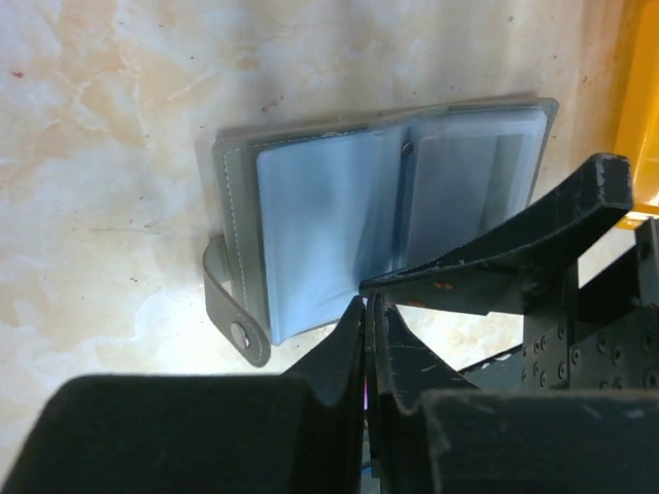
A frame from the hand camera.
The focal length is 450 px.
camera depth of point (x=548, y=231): 14.2 centimetres
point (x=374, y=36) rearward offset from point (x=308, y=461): 12.3 centimetres
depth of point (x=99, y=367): 18.9 centimetres
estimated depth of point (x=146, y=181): 15.6 centimetres
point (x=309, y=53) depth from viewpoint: 15.4 centimetres
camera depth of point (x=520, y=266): 15.9 centimetres
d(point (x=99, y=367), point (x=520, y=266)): 17.1 centimetres
